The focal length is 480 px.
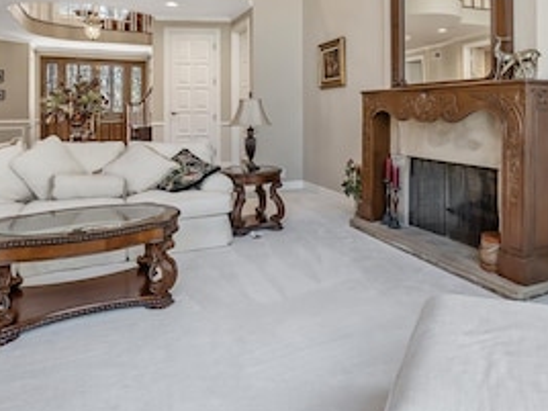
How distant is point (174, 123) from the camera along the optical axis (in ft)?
26.7

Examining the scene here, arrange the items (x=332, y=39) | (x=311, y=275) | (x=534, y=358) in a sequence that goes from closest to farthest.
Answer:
1. (x=534, y=358)
2. (x=311, y=275)
3. (x=332, y=39)

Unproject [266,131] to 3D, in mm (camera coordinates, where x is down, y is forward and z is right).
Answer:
(-1045, 6605, -21)

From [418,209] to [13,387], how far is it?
10.2 feet

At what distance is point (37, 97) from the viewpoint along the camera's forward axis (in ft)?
37.4

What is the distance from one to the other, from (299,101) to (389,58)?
2.46m

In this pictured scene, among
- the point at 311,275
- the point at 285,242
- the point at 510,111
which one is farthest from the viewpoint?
the point at 285,242

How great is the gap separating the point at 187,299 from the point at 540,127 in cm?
235

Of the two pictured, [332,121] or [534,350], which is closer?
[534,350]

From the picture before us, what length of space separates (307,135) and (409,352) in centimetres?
533

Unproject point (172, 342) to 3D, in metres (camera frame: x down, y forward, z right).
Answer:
(0.61, 2.61, -0.43)

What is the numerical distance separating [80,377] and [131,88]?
11.4m

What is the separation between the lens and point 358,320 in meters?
2.67

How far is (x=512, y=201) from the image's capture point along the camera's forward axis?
2743mm

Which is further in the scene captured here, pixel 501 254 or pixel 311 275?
pixel 311 275

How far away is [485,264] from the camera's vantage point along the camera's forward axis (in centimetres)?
310

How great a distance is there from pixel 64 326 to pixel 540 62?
3077 mm

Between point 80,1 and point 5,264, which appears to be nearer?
point 5,264

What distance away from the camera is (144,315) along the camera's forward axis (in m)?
2.94

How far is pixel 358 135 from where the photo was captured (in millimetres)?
5235

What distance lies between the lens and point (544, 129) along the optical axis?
264 centimetres

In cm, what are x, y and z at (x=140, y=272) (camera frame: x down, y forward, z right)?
(37, 338, -77)

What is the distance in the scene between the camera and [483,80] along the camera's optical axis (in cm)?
296
